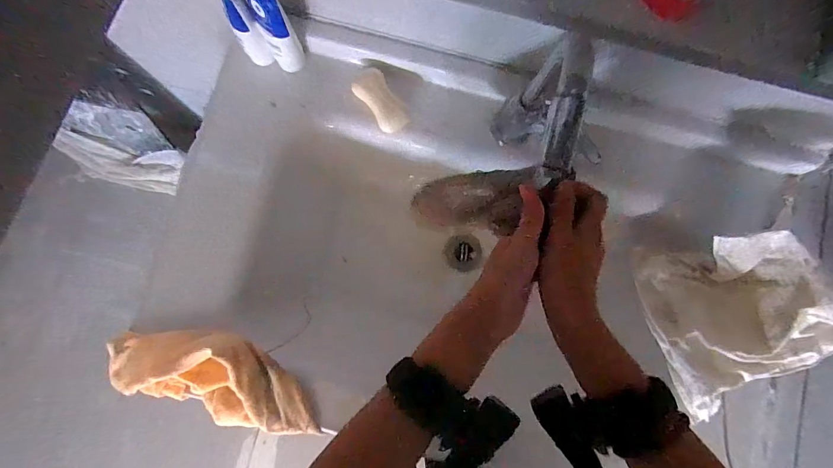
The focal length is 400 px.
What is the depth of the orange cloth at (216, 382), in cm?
47.6
